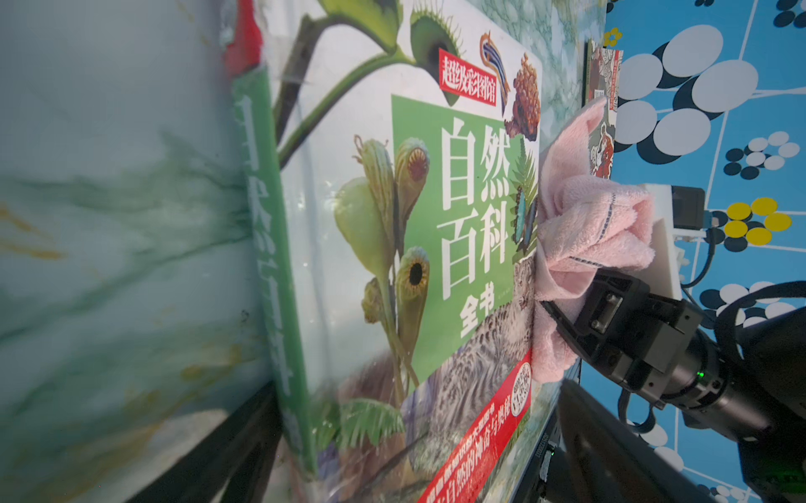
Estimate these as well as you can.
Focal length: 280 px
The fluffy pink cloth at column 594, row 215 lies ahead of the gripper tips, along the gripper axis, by 12cm.
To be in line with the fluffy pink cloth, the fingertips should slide 12cm to the right.
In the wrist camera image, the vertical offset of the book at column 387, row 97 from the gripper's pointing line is 8cm up.
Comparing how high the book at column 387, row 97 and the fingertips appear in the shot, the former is higher.
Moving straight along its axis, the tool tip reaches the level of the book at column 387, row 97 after 4cm.
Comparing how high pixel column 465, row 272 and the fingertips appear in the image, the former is higher.
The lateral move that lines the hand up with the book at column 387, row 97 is 1cm to the left.
